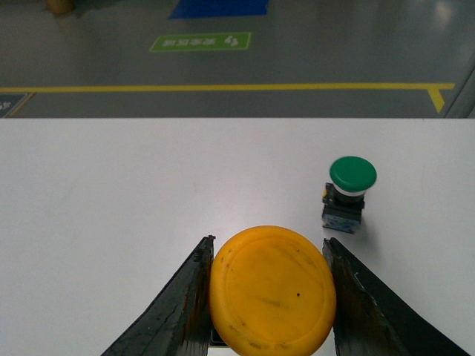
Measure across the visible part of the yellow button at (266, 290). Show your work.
Physical span ≈ 3.5 cm
Opposite edges: (209, 290), (335, 290)
Span in pixels = 335 - 209 = 126 px
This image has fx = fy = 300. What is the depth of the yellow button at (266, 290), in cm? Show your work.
Distance from the camera = focal length * physical span / span in pixels = 300 * 3.5 / 126 = 8.3 cm
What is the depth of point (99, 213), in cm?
33.9
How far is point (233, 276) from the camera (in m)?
0.080
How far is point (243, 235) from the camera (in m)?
0.089
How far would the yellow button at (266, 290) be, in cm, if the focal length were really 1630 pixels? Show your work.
Distance from the camera = focal length * physical span / span in pixels = 1630 * 3.5 / 126 = 45.3 cm
